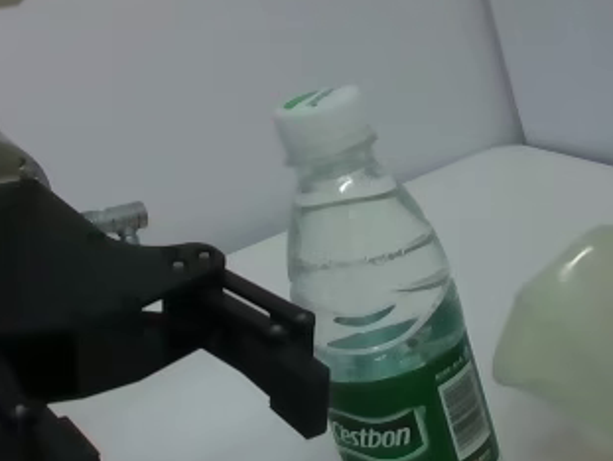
**Question:** Tell me if the spot at pixel x=564, y=292 is farther away than the spot at pixel x=2, y=257. (Y/N)
**Answer:** Y

**Question:** Next: the spot at pixel x=131, y=328 or the spot at pixel x=424, y=12, which is closer to the camera?
**Answer:** Going with the spot at pixel x=131, y=328.

**Question:** Tell me the distance from the viewpoint to the spot at pixel x=472, y=144.
**Answer:** Maybe 92.3 cm.

